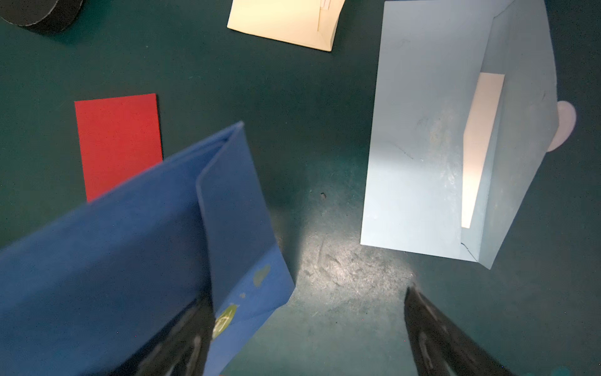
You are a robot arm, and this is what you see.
Which horizontal direction in the frame should the gripper slide to get away from the light blue envelope?
A: right
B: left
-> B: left
Would the red card be to the left of the fingers in this picture?
A: No
B: Yes
-> B: Yes
I need the gripper to get closer to the light blue envelope. In the image, should it go down or up?
A: down
B: up
-> B: up
